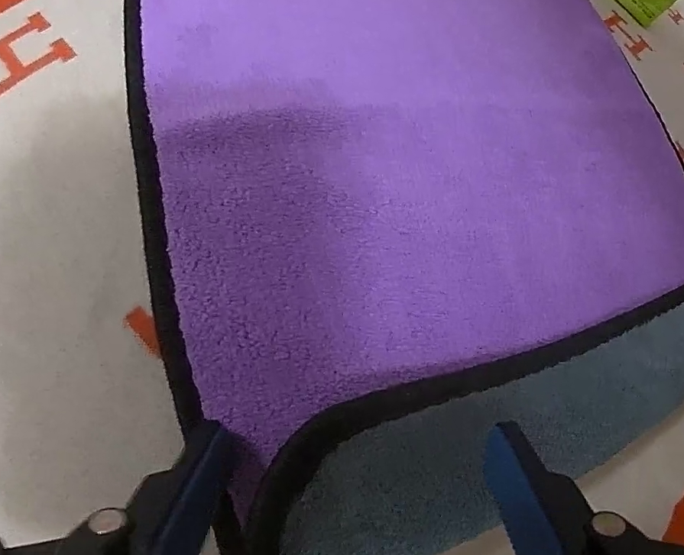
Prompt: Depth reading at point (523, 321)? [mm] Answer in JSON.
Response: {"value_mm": 158}

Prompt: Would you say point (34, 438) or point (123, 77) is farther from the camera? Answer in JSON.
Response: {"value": "point (123, 77)"}

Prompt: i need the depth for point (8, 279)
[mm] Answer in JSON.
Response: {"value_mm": 120}

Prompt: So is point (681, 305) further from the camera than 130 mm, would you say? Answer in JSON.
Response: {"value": true}

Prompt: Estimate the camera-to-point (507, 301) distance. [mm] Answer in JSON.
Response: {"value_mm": 158}

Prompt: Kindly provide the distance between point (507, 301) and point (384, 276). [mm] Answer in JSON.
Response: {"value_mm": 46}

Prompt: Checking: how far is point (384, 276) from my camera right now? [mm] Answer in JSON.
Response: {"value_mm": 148}

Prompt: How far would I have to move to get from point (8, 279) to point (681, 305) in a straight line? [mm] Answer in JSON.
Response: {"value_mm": 267}

